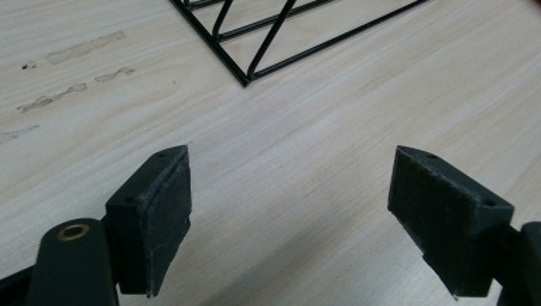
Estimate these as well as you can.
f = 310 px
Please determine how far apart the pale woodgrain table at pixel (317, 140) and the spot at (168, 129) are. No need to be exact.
approx. 72 mm

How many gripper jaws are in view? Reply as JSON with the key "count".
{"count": 2}

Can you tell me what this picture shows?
Two black gripper jaws are held open over a pale woodgrain surface, with part of a black wire frame lying at the top.

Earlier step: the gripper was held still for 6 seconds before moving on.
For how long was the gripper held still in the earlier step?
It was held still for 6 seconds.

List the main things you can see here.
gripper jaws, black wire frame, wooden surface

